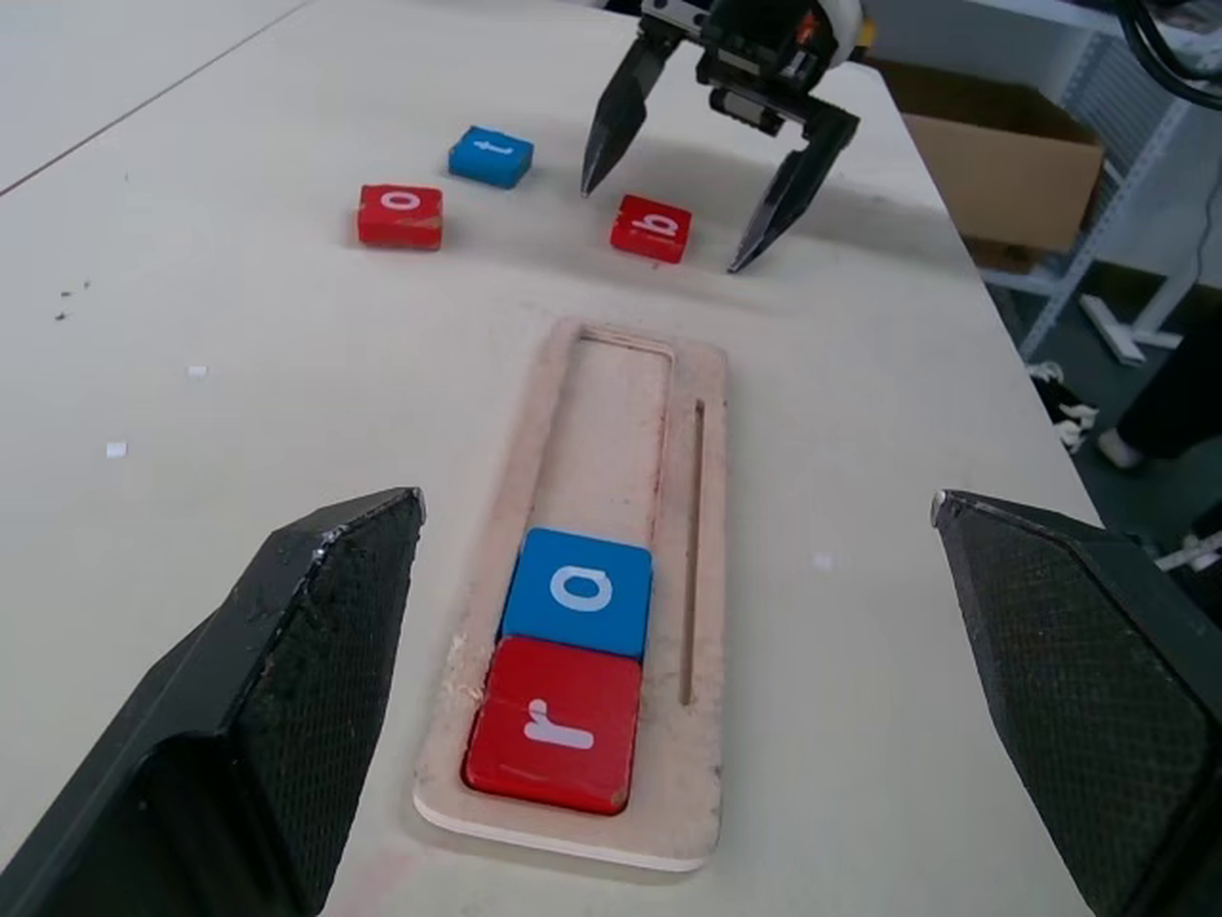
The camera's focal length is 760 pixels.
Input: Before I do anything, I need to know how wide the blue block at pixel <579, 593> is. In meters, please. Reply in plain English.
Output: Looks like 0.032 metres.
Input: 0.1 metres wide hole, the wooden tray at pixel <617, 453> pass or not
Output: Yes.
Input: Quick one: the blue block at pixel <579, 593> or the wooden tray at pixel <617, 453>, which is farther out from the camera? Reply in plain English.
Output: The wooden tray, by depth.
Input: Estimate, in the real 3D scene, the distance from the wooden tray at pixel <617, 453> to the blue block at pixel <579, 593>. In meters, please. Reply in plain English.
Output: About 0.054 metres, straight-line.
